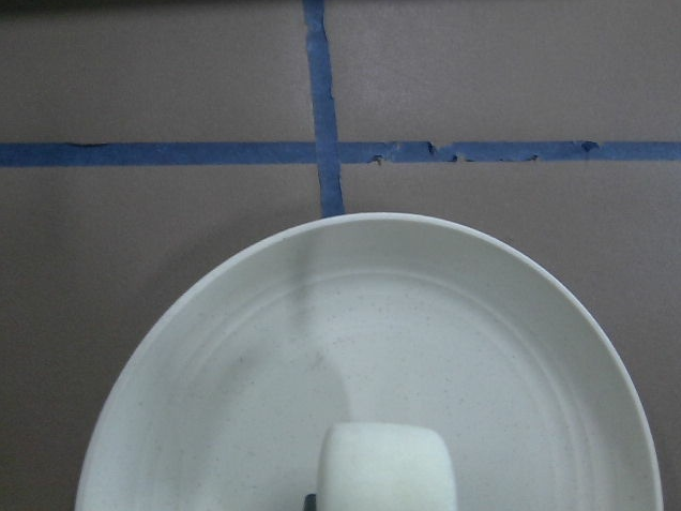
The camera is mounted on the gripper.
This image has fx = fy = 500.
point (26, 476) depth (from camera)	6.6 inches.
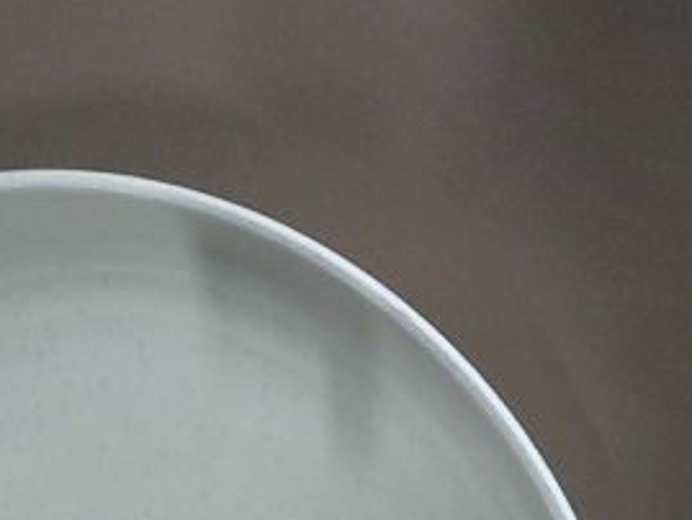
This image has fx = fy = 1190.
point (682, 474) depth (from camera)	8.4 inches.
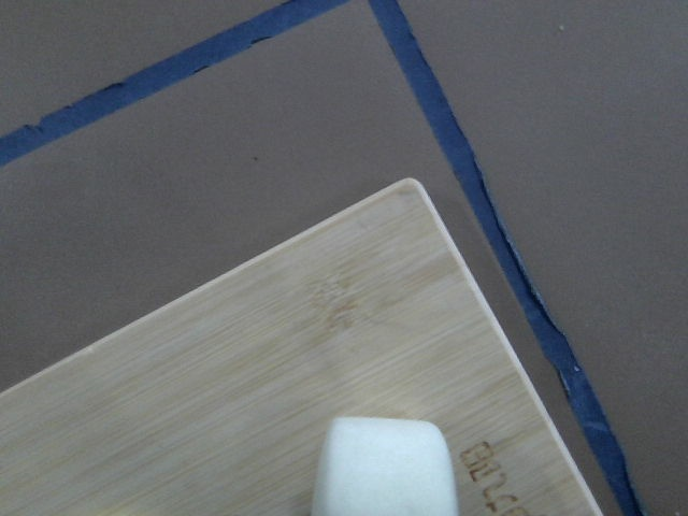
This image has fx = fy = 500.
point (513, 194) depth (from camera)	7.0 inches.
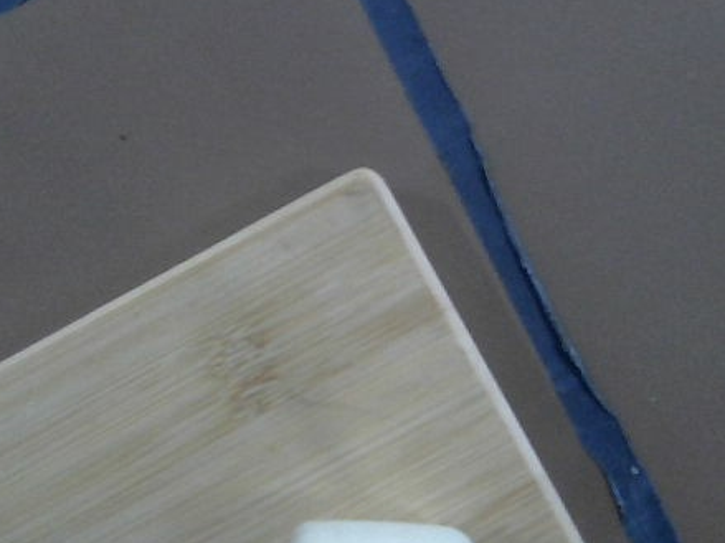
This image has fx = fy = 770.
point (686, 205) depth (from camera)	6.9 inches.
